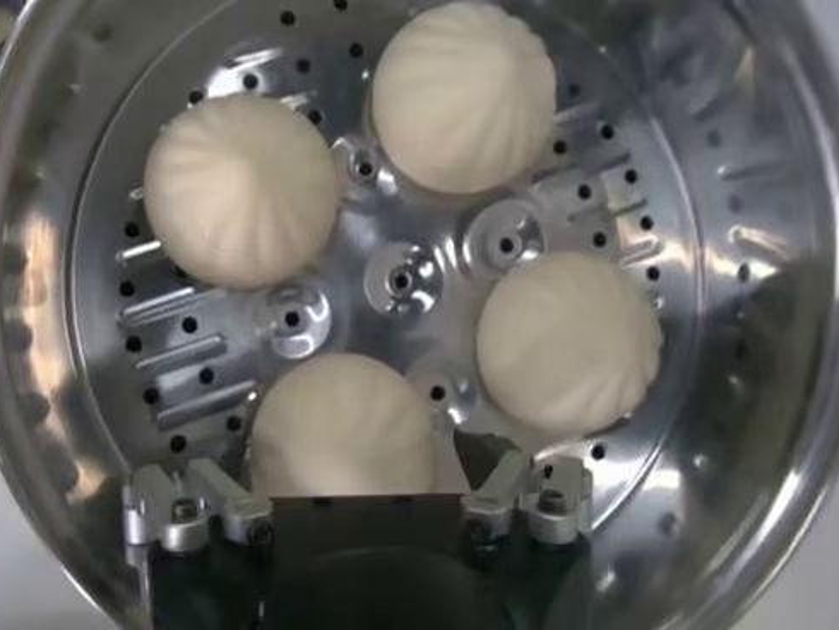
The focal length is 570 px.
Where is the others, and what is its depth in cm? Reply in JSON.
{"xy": [240, 190], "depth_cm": 19.5}
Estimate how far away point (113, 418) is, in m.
0.229
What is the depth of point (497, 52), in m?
0.204
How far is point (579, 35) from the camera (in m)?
0.247
